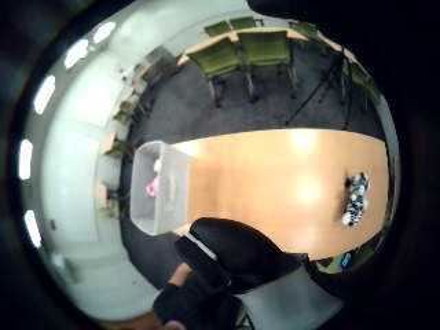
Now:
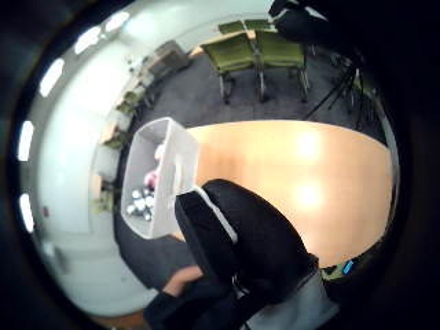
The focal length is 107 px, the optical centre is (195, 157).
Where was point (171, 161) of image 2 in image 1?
[166, 177]
